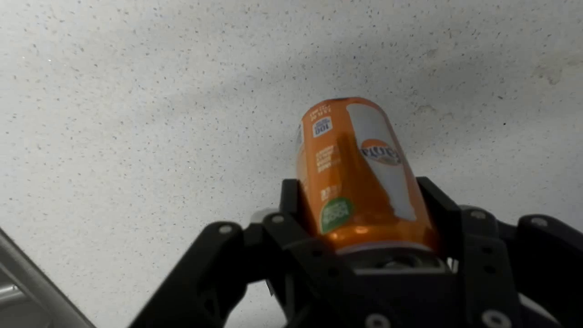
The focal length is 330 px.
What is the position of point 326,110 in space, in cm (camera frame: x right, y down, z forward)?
(1.7, -2.6, 17.3)

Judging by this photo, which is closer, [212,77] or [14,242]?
[212,77]

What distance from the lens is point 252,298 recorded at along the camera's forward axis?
1.652 ft

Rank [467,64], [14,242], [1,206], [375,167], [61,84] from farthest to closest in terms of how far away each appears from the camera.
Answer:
[14,242] > [1,206] > [467,64] > [61,84] > [375,167]

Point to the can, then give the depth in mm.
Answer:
[353, 173], 135 mm

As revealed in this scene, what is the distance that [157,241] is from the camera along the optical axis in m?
0.433

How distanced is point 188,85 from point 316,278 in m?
0.299

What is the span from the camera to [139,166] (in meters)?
0.378

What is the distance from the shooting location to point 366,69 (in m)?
0.349

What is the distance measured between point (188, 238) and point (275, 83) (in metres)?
0.235

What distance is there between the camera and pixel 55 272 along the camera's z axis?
44.1 centimetres

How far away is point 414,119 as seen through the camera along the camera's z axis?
0.381m

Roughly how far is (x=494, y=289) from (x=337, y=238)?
0.051 metres

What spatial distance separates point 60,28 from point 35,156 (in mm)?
145

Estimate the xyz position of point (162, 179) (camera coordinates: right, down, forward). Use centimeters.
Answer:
(-15.4, 2.3, 38.9)

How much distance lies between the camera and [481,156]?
0.416 m

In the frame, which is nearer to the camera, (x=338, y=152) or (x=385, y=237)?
(x=385, y=237)

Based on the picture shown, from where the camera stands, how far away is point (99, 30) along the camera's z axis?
0.307 m
